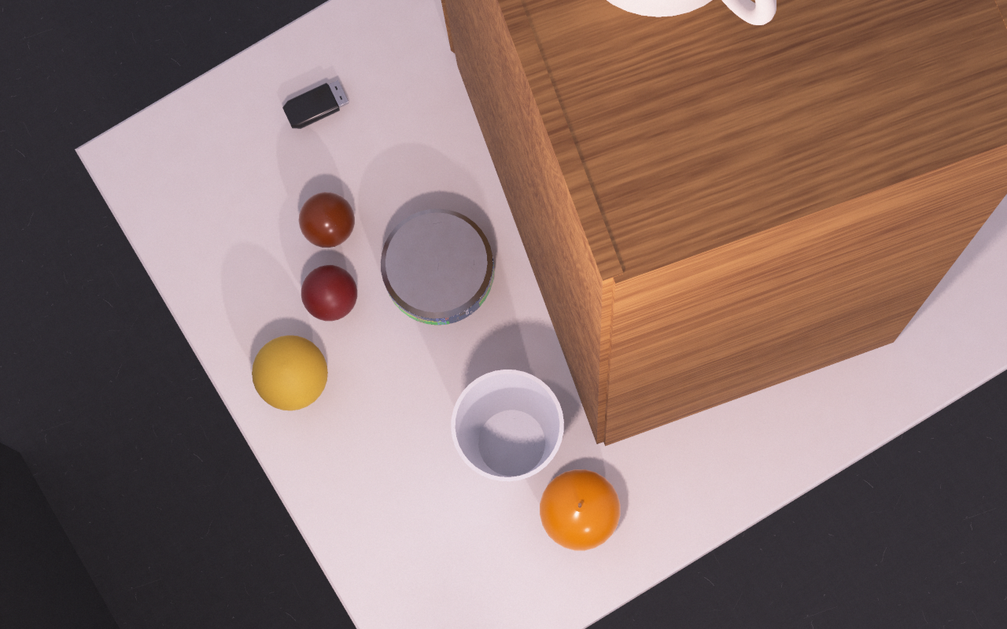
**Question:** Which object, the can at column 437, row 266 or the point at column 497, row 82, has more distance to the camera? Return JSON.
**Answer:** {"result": "can at column 437, row 266"}

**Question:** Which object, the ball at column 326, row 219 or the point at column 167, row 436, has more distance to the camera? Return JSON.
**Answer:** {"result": "point at column 167, row 436"}

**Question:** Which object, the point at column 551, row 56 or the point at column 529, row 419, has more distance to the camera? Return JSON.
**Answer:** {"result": "point at column 529, row 419"}

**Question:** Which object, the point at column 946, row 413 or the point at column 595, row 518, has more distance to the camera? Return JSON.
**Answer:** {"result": "point at column 946, row 413"}

